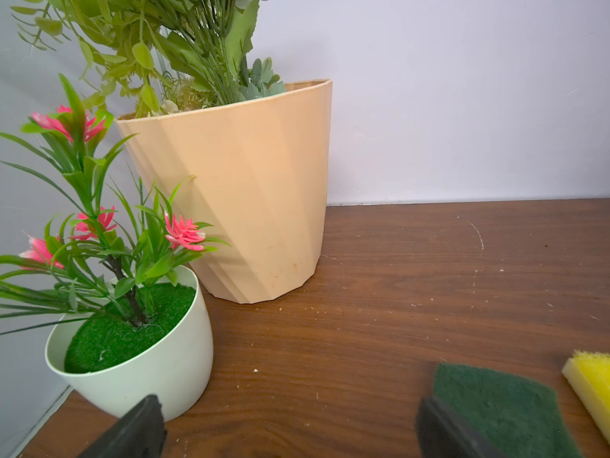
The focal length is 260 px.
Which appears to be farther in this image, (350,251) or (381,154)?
(381,154)

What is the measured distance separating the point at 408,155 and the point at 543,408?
35.2 cm

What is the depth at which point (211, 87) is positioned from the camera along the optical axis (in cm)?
23.5

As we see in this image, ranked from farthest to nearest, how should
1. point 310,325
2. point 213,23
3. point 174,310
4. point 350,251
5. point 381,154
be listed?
point 381,154
point 350,251
point 310,325
point 213,23
point 174,310

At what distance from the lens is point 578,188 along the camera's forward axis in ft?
1.409

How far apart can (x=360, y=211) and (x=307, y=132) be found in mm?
254

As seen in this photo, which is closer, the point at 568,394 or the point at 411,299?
the point at 568,394

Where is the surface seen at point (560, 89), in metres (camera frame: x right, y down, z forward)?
(0.329, -0.169, 0.381)

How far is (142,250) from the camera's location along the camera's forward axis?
16.0 cm

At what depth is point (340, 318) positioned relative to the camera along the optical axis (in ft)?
0.864

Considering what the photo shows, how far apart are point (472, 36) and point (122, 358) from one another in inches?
19.57

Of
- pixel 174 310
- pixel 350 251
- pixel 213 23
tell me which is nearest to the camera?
pixel 174 310

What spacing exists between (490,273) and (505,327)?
7.5 centimetres

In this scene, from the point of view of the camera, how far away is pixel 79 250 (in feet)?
0.498

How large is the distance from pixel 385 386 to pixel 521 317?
14.6 centimetres

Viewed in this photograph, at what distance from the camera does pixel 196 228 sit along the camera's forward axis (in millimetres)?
168

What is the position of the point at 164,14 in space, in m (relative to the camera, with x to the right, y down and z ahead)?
(-0.102, -0.144, 0.195)

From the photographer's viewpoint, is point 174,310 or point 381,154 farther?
point 381,154

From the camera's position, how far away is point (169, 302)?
0.188 m

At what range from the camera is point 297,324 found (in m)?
0.261

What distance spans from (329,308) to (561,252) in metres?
0.275

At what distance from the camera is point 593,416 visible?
0.565 ft

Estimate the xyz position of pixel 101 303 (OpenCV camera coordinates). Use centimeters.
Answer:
(-14.1, 4.8, 17.1)
